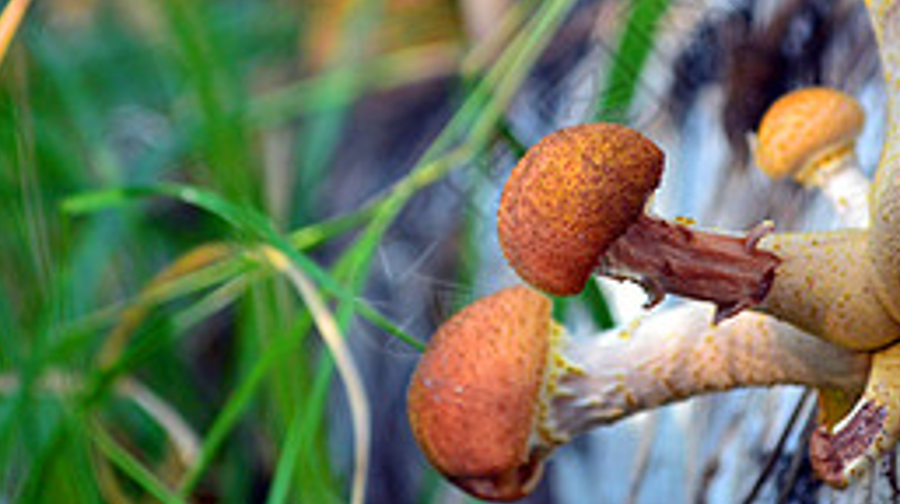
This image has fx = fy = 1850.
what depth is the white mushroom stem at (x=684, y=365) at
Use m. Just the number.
0.210
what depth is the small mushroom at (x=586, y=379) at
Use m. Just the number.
0.211
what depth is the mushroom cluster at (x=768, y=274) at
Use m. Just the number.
0.199
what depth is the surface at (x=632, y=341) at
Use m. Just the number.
0.214
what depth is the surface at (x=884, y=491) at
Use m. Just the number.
0.212
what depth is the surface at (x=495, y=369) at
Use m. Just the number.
0.206
